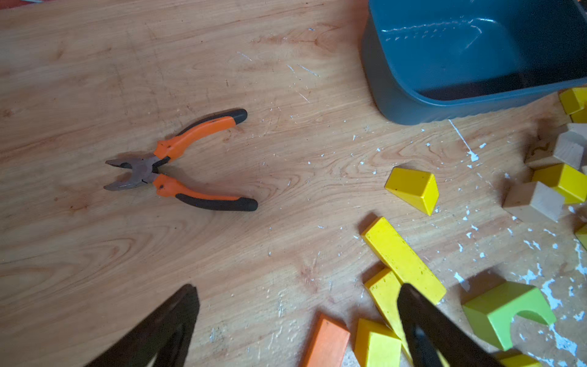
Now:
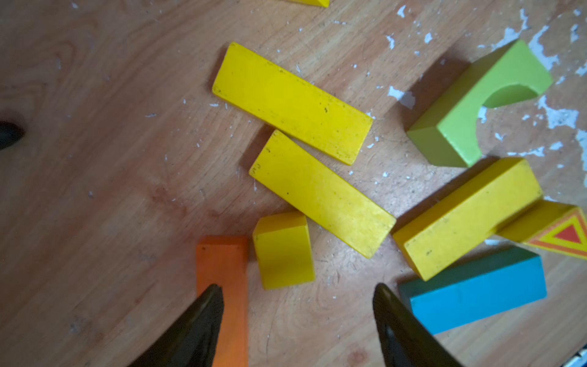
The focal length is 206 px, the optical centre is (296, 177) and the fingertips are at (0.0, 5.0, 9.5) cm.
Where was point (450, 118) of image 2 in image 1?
[495, 313]
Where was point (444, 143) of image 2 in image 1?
[490, 328]
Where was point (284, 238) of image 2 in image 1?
[387, 342]
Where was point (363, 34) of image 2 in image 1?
[445, 236]
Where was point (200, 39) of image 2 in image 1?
[361, 202]
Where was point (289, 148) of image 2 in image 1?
[396, 284]
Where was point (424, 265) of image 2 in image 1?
out of view
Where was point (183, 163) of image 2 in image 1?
[327, 260]
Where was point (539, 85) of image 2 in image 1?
[548, 319]
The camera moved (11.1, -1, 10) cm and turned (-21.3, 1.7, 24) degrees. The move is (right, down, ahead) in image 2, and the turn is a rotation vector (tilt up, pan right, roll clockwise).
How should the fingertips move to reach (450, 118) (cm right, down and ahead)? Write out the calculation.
In image 1: (495, 313)
Lens distortion: small
Without the rotation = (495, 313) rotated by (21.3, -1.7, -24) degrees = (486, 145)
Parallax in x = 486 − 450 = 36 px
Pixels from centre = 486 − 296 = 190 px
Depth = (focal length × move right − pixels from centre × move ahead) / parallax = (206 × 11.1 − 190 × 10) / 36 = (2286.6 − 1900) / 36 = 386.6 / 36 = 10.7 cm
Right of the camera ≈ 8.0 cm
Down from the camera ≈ -2.9 cm
From the fingertips = (right, down, depth) − fingertips = (8.0, -2.9, 10.7) − (0.0, 5.0, 9.5) = (8.0, -7.9, 1.2) cm
Would the fingertips close on that exact spot? no
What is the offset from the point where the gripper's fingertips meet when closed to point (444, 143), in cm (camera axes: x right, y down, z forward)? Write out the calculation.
In image 1: (490, 328)
Lens distortion: small
Without the rotation = (490, 328) rotated by (21.3, -1.7, -24) degrees = (483, 158)
Parallax in x = 483 − 444 = 39 px
Pixels from centre = 483 − 296 = 187 px
Depth = (focal length × move right − pixels from centre × move ahead) / parallax = (206 × 11.1 − 187 × 10) / 39 = (2286.6 − 1870) / 39 = 416.6 / 39 = 10.7 cm
Right of the camera = (x − centre x) × depth / focal length = (444 − 296) × 10.7 / 206 = 7.7 cm
Down from the camera = (y − centre y) × depth / focal length = (143 − 177) × 10.7 / 206 = -1.8 cm
From the fingertips = (right, down, depth) − fingertips = (7.7, -1.8, 10.7) − (0.0, 5.0, 9.5) = (7.7, -6.8, 1.2) cm
Would the fingertips close on that exact spot? no
